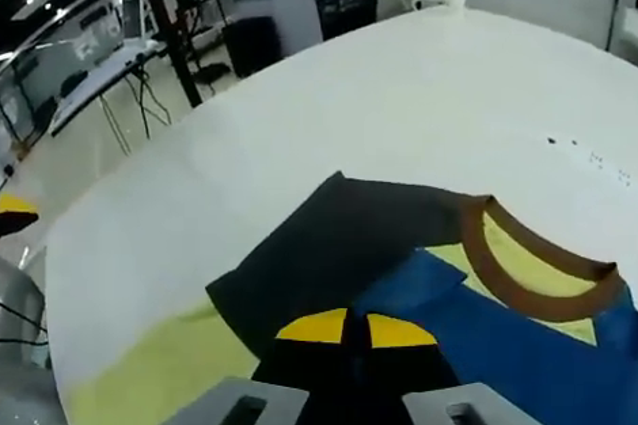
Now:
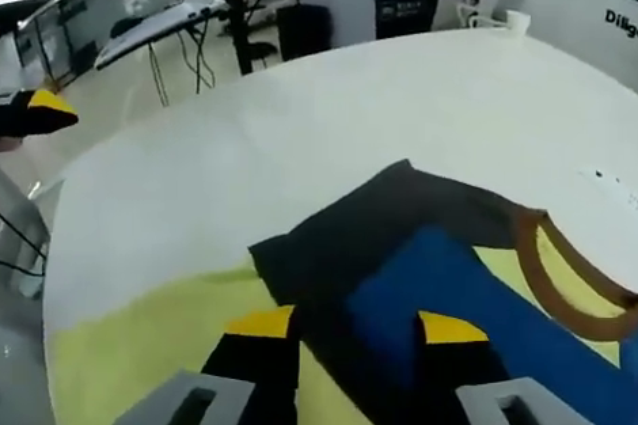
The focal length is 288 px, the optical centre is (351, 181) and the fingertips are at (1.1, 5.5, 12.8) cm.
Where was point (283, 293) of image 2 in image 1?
[240, 324]
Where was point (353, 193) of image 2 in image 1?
[292, 216]
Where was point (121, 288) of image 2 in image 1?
[115, 340]
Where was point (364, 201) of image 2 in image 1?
[303, 223]
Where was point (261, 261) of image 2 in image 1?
[217, 298]
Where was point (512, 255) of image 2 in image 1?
[458, 250]
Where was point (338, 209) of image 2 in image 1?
[280, 236]
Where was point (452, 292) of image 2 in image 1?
[398, 298]
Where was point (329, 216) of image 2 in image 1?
[271, 245]
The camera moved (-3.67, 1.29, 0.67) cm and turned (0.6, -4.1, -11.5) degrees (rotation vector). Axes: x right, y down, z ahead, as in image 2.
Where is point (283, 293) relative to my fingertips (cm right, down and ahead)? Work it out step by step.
In image 1: (240, 324)
Lens distortion: too large to triangulate
Depth ≈ 16.2 cm
Right of the camera ≈ -4.2 cm
Down from the camera ≈ 6.8 cm
Offset = (right, down, depth) − fingertips = (-4.2, 6.8, 16.2) − (1.1, 5.5, 12.8) = (-5.3, 1.3, 3.4) cm
Would the fingertips close on that exact spot? no
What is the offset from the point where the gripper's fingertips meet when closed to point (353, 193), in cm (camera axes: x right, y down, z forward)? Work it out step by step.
In image 1: (292, 216)
Lens distortion: small
Without the rotation = (292, 216) rotated by (-0.6, 4.1, 11.5) degrees = (307, 208)
Parallax in x = 307 − 353 = -46 px
Pixels from centre = 307 − 351 = -44 px
Depth = (focal length × move right − pixels from centre × move ahead) ÷ parallax = (288 × (-3.67) − (-44) × 0.67) ÷ (-46) = (-1056.96 − (-29.48)) ÷ (-46) = -1027.48 ÷ (-46) = 22.3 cm
Right of the camera = (x − centre x) × depth ÷ focal length = (353 − 351) × 22.3 ÷ 288 = 0.2 cm
Down from the camera = (y − centre y) × depth ÷ focal length = (193 − 181) × 22.3 ÷ 288 = 0.9 cm
Offset = (right, down, depth) − fingertips = (0.2, 0.9, 22.3) − (1.1, 5.5, 12.8) = (-0.9, -4.6, 9.5) cm
Would the fingertips close on that exact spot? no
